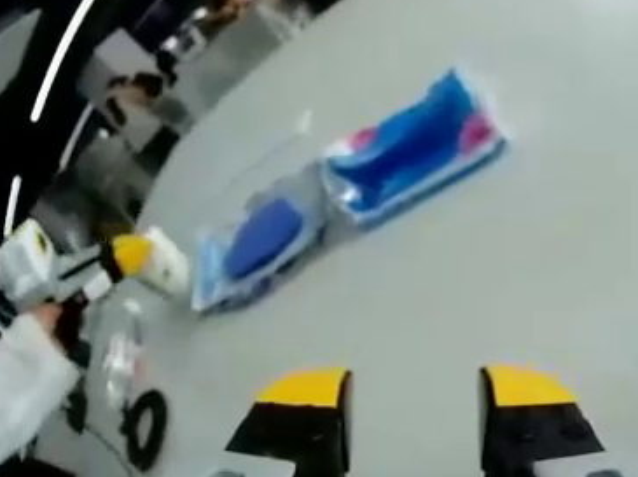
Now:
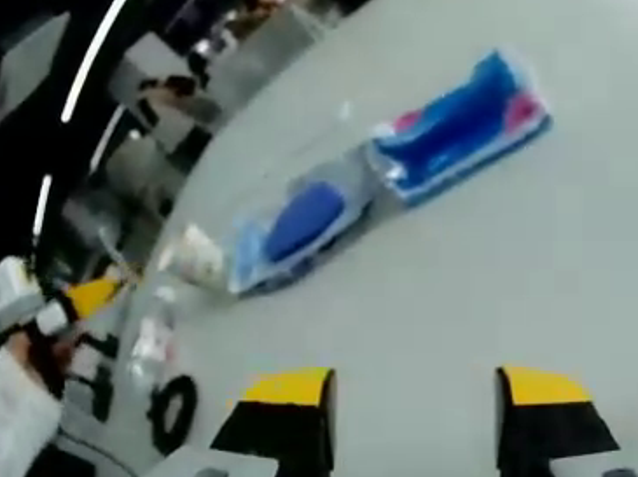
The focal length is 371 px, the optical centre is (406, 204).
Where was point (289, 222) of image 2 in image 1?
[249, 240]
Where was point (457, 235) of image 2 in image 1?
[410, 261]
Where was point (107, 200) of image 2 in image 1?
[76, 201]
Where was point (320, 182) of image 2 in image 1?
[279, 199]
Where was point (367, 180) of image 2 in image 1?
[322, 202]
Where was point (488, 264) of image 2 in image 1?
[440, 294]
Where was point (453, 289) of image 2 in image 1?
[406, 317]
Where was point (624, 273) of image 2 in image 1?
[575, 309]
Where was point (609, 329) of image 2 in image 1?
[557, 365]
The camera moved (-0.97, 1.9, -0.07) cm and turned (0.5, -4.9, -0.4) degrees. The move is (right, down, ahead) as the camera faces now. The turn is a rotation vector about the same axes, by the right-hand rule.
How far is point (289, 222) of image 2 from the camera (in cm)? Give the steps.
Same point in image 1: (249, 240)
Lens distortion: too large to triangulate
Depth: about 35.8 cm
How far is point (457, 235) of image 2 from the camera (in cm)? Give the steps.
Same point in image 1: (410, 261)
Lens distortion: small
With the camera's turn undone = (410, 261) rotated by (-0.5, 4.9, 0.4) degrees = (441, 265)
Parallax in y = 265 - 235 = 30 px
Pixels from centre = 265 - 204 = 61 px
Depth = (focal length * move down - pixels from centre * move ahead) / parallax = (371 * 1.9 - 61 * (-0.07)) / 30 = (704.9 - (-4.27)) / 30 = 709.17 / 30 = 23.6 cm
